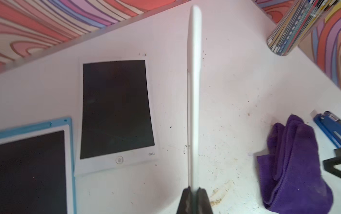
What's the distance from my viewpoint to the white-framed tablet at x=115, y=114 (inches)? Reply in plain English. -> From the lens, the white-framed tablet at x=115, y=114 is about 14.5 in away.
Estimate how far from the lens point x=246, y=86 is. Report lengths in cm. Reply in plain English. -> The camera is separated from point x=246, y=86 by 41.5 cm.
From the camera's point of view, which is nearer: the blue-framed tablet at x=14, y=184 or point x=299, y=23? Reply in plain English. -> Comparing the blue-framed tablet at x=14, y=184 and point x=299, y=23, the smaller distance from the camera belongs to the blue-framed tablet at x=14, y=184.
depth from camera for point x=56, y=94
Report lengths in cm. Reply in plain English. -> The distance from the camera to point x=56, y=94 is 37.8 cm.
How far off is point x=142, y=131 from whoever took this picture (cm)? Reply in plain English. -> The estimated depth of point x=142, y=131 from the camera is 35.7 cm.
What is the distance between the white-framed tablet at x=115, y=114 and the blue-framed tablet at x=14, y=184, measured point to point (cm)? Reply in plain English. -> The white-framed tablet at x=115, y=114 and the blue-framed tablet at x=14, y=184 sit about 19.0 cm from each other.
